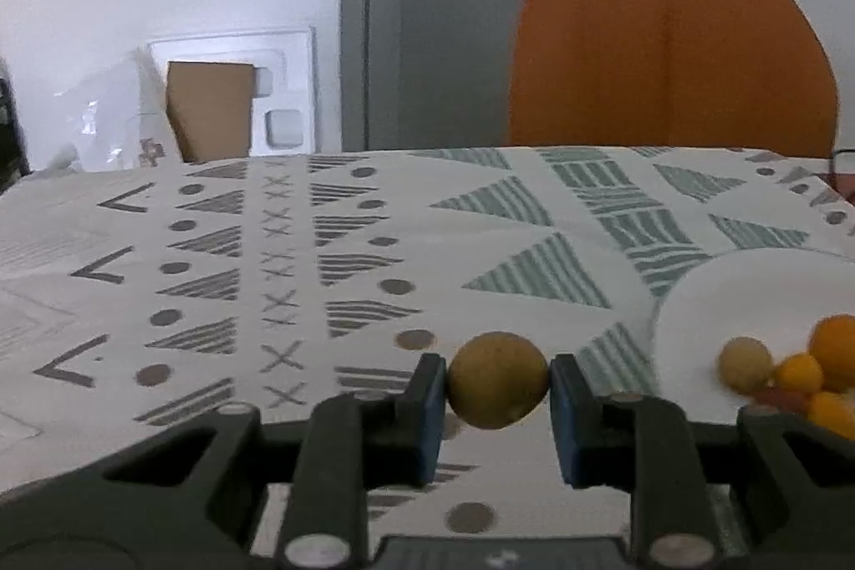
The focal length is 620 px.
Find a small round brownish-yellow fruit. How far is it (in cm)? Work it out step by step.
Position in the image: (500, 371)
Opposite edges: (497, 332), (497, 429)
Apparent size = 429 - 332 = 97 px
True size: about 2.3 cm
Depth = focal length * true size / apparent size = 620 * 2.3 / 97 = 14.7 cm
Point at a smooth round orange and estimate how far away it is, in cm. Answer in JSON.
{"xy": [843, 344], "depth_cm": 27.0}
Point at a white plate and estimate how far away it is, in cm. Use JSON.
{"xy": [769, 296], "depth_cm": 31.4}
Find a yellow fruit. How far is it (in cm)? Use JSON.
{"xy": [741, 363], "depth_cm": 27.0}
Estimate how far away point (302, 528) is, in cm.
6.3
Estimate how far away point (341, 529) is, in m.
0.064
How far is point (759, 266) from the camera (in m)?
0.320
